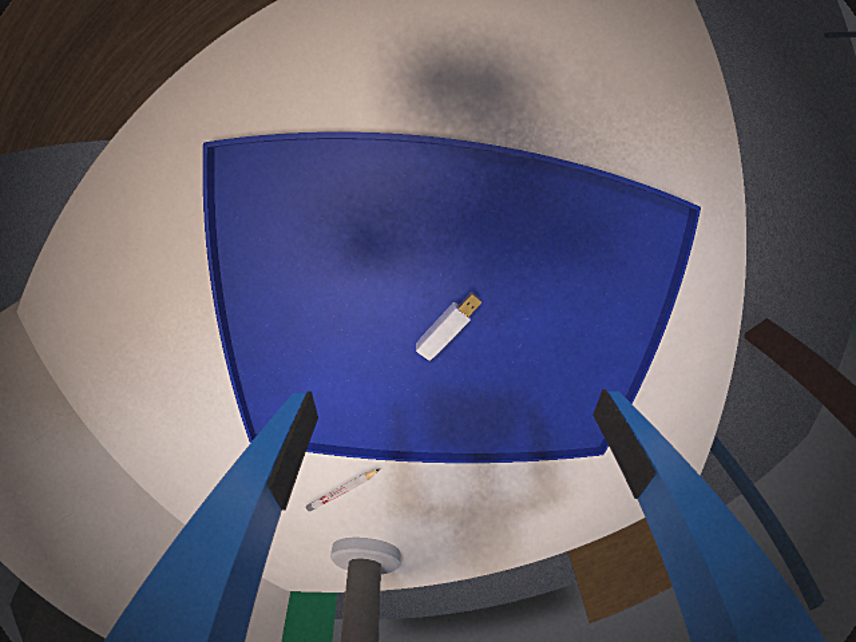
Is the tool tip left of the pencil at x=341, y=490? -> no
Determine if the end effector, advanced 20 cm along its pointing direction, would still be short of the pencil at x=341, y=490. -> no
How deep is the tray at x=412, y=246 relative to the fingertips, in the gripper's pointing direction, in cm? -> 10.8 cm forward.
To get my fingers lined up with the tray at x=412, y=246, which way and how far do I move sideways, in cm? -> Estimate: 1.9 cm left.
